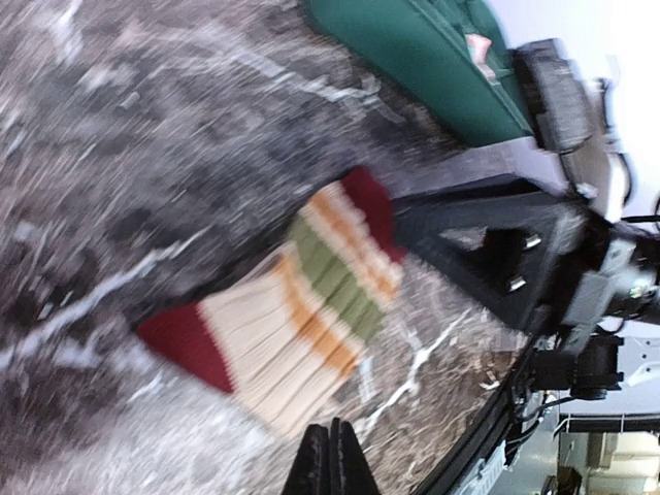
### Could you estimate how far pixel (450, 94) is from the camera, in mm?
305 mm.

### Please identify which of pixel (15, 256) and pixel (418, 136) is nearest the camera.
Pixel (15, 256).

### Need to know if pixel (495, 104) is further from the camera than pixel (308, 257).
Yes.

### What's the depth of pixel (401, 194) in this frame, in mm?
285 mm.

### 87 mm: is pixel (307, 225) farther than that from the camera?
Yes.

### Measure how far pixel (308, 257) and pixel (307, 225) are from each other. Report lengths in mm.
19 mm.

### Distance from pixel (401, 194) to pixel (450, 94), in mm?
121 mm.

